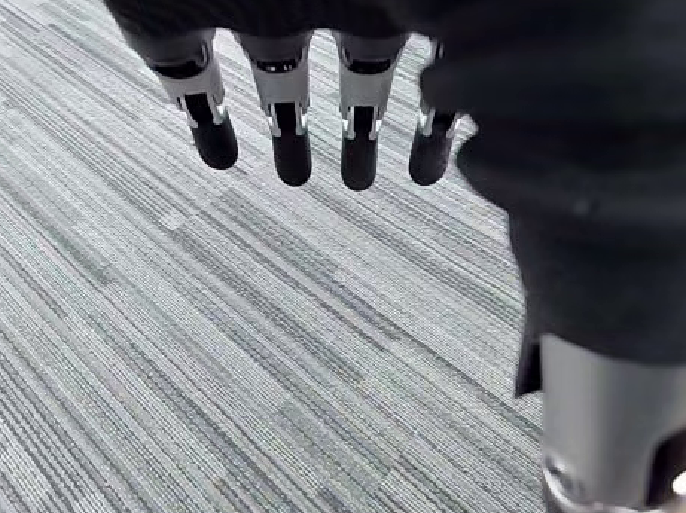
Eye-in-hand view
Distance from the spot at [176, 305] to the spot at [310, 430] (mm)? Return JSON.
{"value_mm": 258}
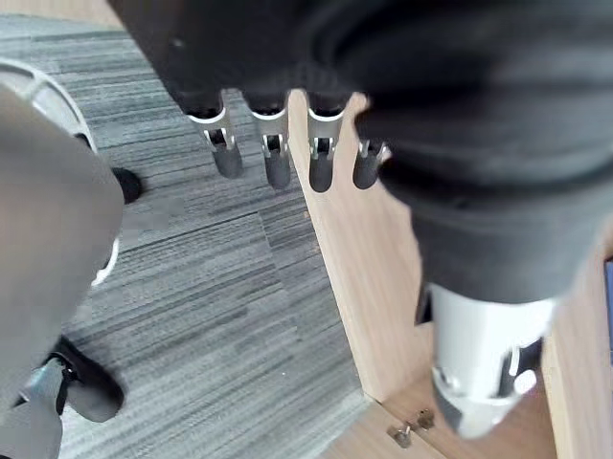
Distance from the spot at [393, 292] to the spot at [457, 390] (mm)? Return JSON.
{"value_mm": 676}
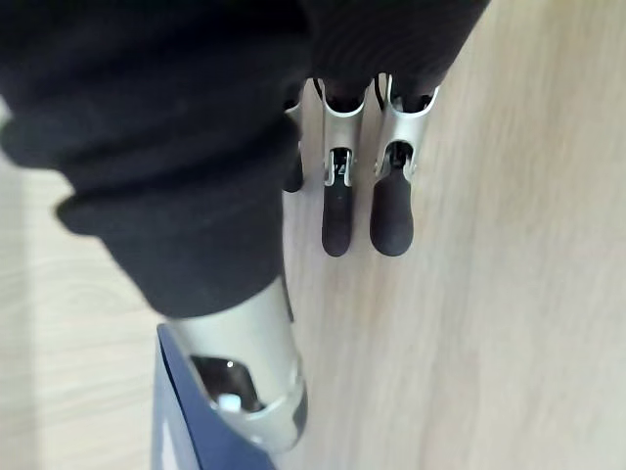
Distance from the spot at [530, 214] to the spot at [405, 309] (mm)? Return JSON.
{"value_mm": 52}
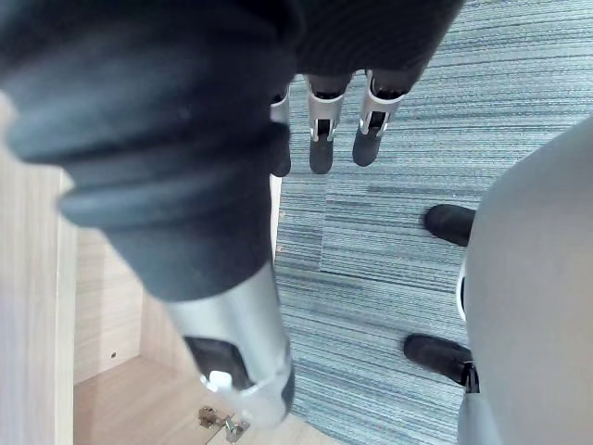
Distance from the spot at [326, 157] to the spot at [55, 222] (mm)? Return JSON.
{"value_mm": 270}
